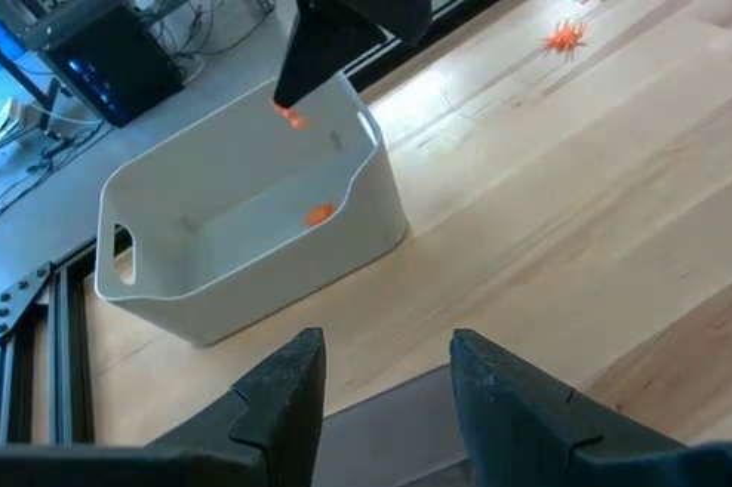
What's the camera depth reading for the orange spider @ (x=563, y=39)? In millimeters, please.
approx. 376 millimetres
To have my jaws aim straight at the orange spider @ (x=563, y=39), which way in my camera view: up or down?
up
Does the orange spider @ (x=563, y=39) appear on the right-hand side relative to the gripper?
yep
